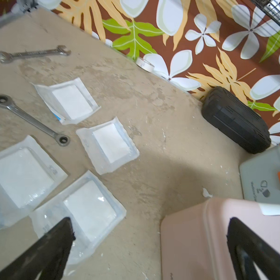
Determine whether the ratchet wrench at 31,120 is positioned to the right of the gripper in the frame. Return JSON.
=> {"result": false}
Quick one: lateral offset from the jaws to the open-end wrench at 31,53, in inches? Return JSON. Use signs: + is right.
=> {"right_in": -10}
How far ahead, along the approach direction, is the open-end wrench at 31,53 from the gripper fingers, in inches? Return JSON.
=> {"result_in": 13}
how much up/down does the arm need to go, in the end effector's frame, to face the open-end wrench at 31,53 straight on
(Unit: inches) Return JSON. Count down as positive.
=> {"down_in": -3}
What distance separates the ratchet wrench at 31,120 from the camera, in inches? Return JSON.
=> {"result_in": 11}
